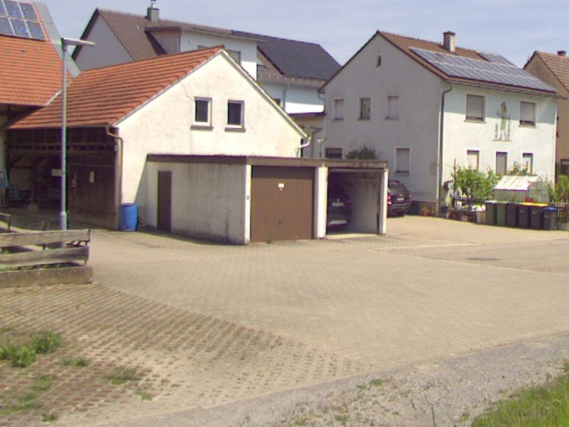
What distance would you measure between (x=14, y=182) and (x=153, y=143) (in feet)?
40.6

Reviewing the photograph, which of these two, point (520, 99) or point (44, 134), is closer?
point (44, 134)

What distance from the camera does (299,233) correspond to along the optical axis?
23.1 m

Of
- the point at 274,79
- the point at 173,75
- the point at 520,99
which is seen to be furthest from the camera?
the point at 274,79

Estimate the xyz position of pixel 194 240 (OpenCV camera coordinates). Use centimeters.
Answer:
(-273, 78, 2293)

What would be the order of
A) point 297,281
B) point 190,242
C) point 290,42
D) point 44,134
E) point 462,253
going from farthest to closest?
point 290,42 > point 44,134 > point 190,242 > point 462,253 > point 297,281

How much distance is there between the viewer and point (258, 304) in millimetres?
11280

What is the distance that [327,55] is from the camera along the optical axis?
50.7m

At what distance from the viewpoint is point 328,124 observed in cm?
4227

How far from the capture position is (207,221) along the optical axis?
23.2 meters

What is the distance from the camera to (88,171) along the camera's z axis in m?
27.5

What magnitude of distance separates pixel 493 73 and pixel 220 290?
3023 cm

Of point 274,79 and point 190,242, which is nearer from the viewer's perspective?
point 190,242

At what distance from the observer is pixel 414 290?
42.3ft

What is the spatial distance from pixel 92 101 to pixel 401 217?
14913mm

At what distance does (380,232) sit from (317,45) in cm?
2883

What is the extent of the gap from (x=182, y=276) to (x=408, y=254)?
7826 mm

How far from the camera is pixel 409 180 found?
37401 millimetres

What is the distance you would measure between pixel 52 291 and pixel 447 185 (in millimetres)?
26614

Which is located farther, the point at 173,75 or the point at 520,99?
the point at 520,99

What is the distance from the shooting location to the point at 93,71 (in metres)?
35.8

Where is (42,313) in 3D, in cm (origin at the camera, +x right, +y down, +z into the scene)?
(-329, 130, 1044)

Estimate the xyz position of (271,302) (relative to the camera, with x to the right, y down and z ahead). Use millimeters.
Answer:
(-186, 1315, 11492)
